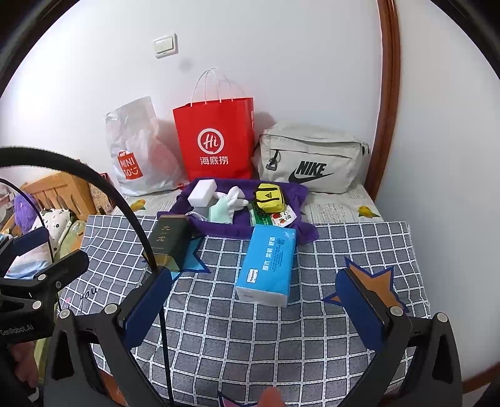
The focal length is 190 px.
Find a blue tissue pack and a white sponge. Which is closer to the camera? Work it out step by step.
Blue tissue pack: at (264, 276), depth ≈ 30.9 cm
White sponge: at (203, 190), depth ≈ 50.1 cm
Comparison: 30.9 < 50.1
Closer to the camera: blue tissue pack
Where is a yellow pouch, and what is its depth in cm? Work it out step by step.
Position in the image: (269, 198)
Edge pixels: (255, 199), (283, 196)
Size in the image = √((283 − 255)² + (199 − 196)²) = 28 px
True size ≈ 7.2 cm
Distance = focal length × true size / size in the image = 190 × 7.2 / 28 = 48.9 cm
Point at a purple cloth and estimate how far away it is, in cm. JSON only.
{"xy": [296, 193], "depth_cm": 52.9}
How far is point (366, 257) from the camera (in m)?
0.386
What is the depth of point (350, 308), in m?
0.082
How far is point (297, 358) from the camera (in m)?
0.233
